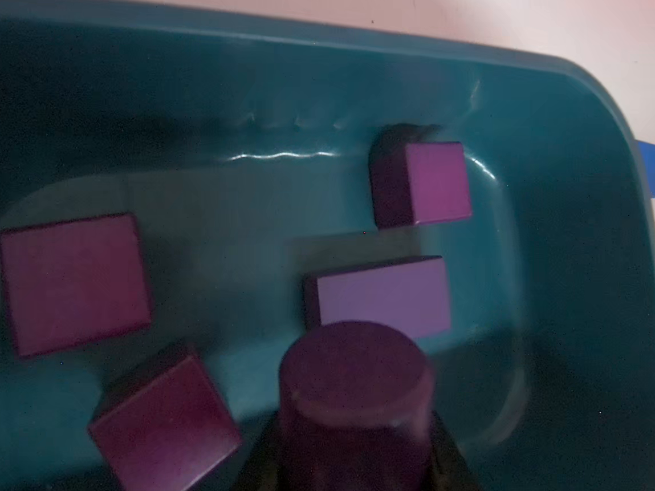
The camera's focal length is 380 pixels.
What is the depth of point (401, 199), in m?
0.15
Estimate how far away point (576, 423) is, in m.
0.17
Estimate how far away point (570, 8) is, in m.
0.25
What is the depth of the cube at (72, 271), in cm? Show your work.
True size ≈ 2.8 cm
Edge pixels: (65, 222), (84, 343)
Size in pixels = √((84 - 65)² + (343 - 222)²) = 122 px
Depth = focal length × true size / size in pixels = 380 × 2.8 / 122 = 8.7 cm
